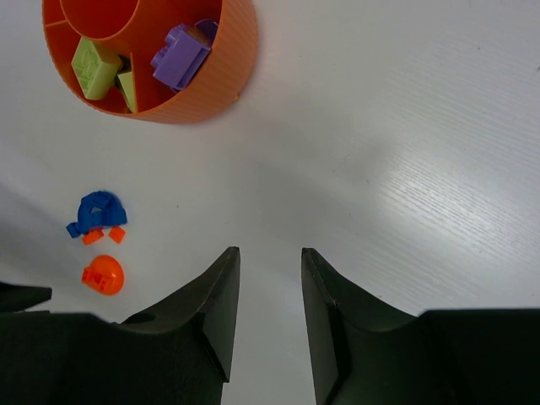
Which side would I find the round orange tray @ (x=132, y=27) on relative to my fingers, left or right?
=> left
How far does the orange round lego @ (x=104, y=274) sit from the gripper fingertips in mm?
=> 291 millimetres
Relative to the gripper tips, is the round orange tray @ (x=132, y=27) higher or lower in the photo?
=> higher
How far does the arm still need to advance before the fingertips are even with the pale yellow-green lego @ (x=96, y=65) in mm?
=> 150 millimetres
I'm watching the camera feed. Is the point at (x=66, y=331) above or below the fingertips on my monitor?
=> below
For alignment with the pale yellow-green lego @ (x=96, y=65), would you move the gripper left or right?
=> left
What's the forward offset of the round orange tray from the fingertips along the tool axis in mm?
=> 137 millimetres
